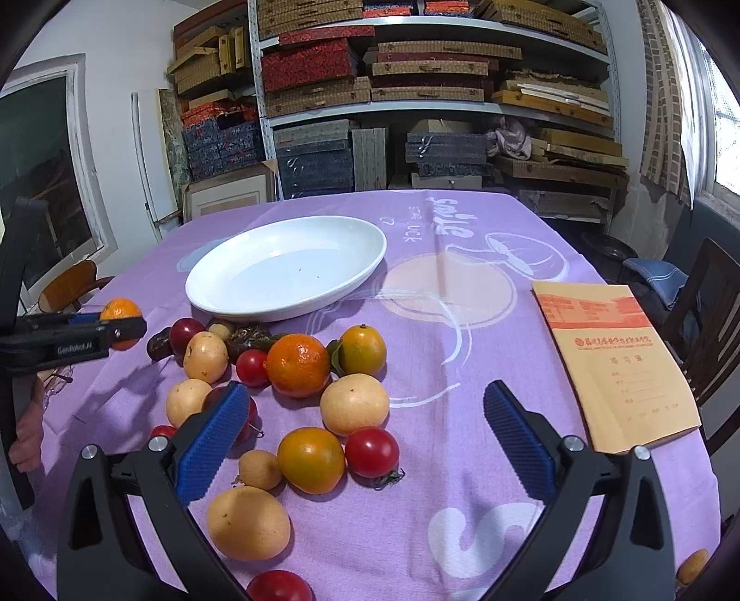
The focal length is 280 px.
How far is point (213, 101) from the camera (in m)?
1.194
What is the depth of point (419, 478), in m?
0.142
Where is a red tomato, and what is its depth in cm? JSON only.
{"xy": [371, 449], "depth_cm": 13.7}
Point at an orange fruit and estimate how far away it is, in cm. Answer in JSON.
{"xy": [296, 364], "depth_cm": 18.2}
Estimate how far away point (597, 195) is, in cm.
104.4
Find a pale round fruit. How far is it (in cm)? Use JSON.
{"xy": [355, 401], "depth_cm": 16.2}
